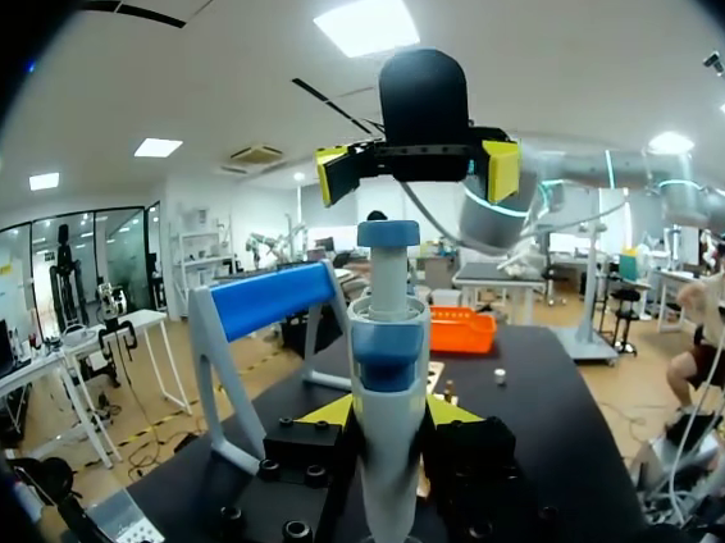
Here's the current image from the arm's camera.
Query: How far is point [521, 333] from me, looking through this camera?
Result: 0.74 metres
Query: I'd like to know how much farther point [589, 333] is than point [568, 413] from where the camera is.
Result: 1.51 metres
Query: Let me check the distance from point [588, 420] to point [214, 258].
Result: 5.16 metres
Query: Find which of point [214, 258] and point [343, 132] lies farther from the camera.
Result: Point [214, 258]
Query: Determine the distance from point [521, 333] to point [343, 132].
Result: 3.68 metres
Query: Please report the distance between the lens and point [425, 260].
Result: 4.18 metres
Query: How far away from the viewer does point [588, 420] sit?
Result: 0.29 metres
